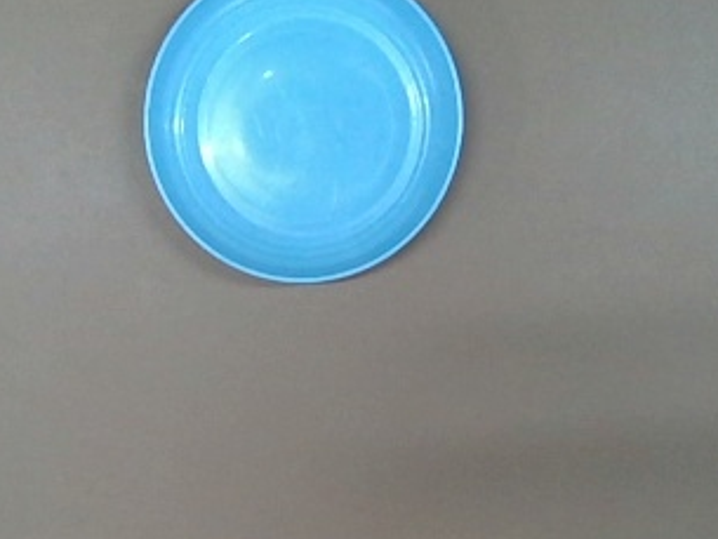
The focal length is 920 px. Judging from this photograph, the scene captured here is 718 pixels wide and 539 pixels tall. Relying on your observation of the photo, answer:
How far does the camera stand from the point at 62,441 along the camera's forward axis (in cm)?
60.1

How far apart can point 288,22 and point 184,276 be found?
0.174m

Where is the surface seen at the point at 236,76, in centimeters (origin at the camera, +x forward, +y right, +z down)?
(59.5, -7.9, -12.2)

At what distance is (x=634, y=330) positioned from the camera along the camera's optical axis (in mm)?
633

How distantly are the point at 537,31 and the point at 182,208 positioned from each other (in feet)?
0.834

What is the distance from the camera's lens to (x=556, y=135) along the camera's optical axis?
2.045 feet

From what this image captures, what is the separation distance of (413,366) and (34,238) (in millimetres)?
267

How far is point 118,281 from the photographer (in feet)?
1.972

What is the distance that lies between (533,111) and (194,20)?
8.85 inches

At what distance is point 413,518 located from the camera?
625mm

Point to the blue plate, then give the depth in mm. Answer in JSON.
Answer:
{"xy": [304, 121], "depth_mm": 601}

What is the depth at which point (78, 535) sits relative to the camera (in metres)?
0.604

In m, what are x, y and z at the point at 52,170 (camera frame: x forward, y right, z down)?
(0.594, -0.201, -0.065)

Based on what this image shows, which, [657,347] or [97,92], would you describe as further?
[657,347]

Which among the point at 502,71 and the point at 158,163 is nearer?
the point at 158,163

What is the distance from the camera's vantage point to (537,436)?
63.0cm

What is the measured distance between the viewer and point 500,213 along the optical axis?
0.622 meters
